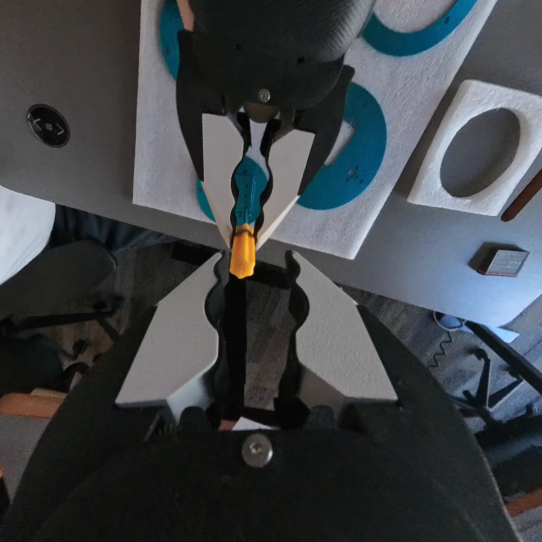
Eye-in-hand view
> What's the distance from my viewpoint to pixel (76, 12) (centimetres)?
19.6 cm.
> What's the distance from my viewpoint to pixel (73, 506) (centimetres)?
4.1 cm.
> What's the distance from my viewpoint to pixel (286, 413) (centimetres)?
52.4 cm.
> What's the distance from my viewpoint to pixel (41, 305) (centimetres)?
44.1 cm.
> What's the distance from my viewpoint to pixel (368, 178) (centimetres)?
28.9 cm.
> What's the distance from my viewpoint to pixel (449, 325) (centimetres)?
139.6 cm.
